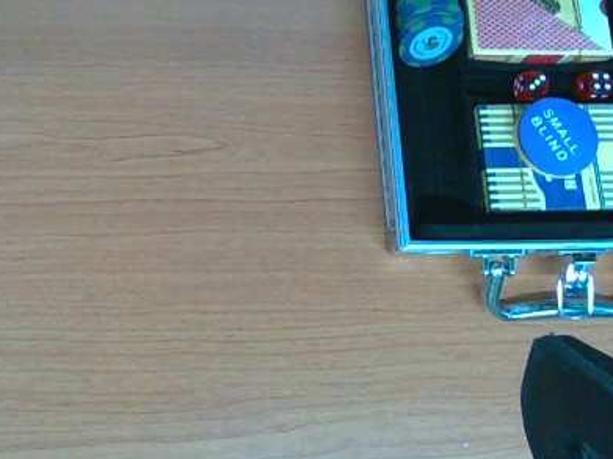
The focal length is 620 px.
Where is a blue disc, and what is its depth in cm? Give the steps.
Position in the image: (554, 135)
Opposite edges: (518, 137), (598, 137)
Span in the image = 598 - 518 = 80 px
Real span ≈ 4.8 cm
Distance from the camera = focal length * real span / span in the image = 620 * 4.8 / 80 = 37.2 cm
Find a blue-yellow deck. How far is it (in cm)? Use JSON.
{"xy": [511, 184], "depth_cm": 35.4}
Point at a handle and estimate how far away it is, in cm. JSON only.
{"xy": [574, 287], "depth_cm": 34.8}
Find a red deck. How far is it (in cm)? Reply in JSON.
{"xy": [532, 11], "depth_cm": 38.3}
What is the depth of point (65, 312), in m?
0.349
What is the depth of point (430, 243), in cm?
33.7
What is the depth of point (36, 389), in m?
0.337
